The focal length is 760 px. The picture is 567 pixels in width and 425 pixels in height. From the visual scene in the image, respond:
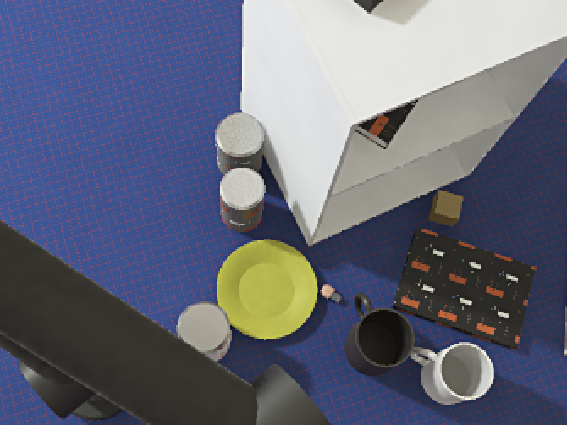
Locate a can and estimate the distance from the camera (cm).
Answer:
[205, 329], 105.2 cm

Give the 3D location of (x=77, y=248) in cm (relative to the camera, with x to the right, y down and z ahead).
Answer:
(-32.2, 5.6, 118.9)

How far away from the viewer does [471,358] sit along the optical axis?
1123mm

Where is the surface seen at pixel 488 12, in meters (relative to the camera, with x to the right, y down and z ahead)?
(0.223, -0.217, 0.820)

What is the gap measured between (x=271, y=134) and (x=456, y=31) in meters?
0.392

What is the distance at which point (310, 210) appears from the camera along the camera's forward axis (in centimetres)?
109.8

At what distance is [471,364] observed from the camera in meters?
1.140

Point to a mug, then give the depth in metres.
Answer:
(457, 373), 1.161 metres

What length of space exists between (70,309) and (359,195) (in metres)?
0.728

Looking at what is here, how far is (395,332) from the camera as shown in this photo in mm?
1153

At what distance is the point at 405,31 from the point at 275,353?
1.825ft

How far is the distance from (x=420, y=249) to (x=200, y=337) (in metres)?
0.384

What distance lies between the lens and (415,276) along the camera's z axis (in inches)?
46.83

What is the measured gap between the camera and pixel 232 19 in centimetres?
133.1

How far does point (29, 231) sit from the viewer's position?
3.911ft

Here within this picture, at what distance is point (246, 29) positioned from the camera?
3.349 feet
